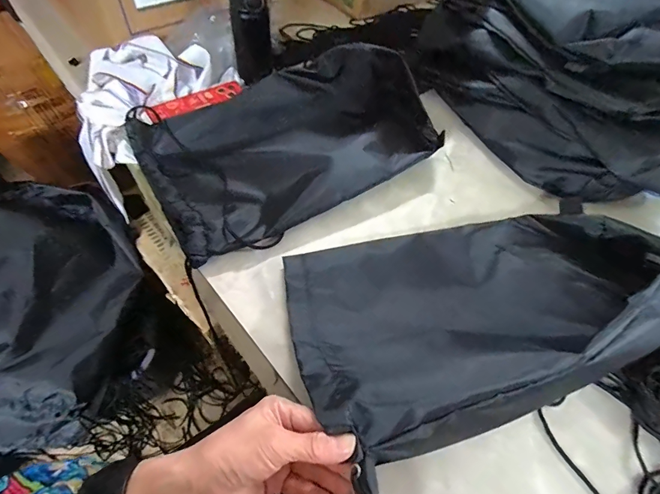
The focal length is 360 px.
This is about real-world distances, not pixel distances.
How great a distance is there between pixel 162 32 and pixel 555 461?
30.52 inches

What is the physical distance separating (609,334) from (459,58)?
51.0 centimetres

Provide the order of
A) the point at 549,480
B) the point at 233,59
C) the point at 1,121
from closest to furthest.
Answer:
the point at 549,480
the point at 233,59
the point at 1,121

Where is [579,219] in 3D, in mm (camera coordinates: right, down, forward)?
(311, -34, 453)

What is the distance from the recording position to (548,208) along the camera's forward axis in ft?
1.672

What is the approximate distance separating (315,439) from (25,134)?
1.282 m

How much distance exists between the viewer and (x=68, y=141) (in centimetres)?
115.3

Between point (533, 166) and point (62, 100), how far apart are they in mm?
1209

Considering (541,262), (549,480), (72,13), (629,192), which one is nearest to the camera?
(549,480)

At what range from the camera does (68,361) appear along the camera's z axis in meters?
0.645

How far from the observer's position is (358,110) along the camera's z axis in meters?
0.549

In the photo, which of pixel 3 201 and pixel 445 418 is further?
pixel 3 201

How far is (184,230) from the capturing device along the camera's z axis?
43.0 cm

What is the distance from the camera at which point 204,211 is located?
1.494 ft

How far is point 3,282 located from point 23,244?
78mm

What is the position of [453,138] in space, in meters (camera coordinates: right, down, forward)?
(0.205, -0.180, 0.601)

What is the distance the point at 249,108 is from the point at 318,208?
0.217 m

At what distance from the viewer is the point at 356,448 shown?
0.254 metres

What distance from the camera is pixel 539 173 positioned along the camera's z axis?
1.851 feet

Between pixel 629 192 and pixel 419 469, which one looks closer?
pixel 419 469

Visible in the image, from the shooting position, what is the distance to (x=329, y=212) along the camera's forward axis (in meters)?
0.469

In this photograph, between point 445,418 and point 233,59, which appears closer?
point 445,418

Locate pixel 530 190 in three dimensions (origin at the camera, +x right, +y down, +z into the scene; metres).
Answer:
(0.297, -0.084, 0.539)
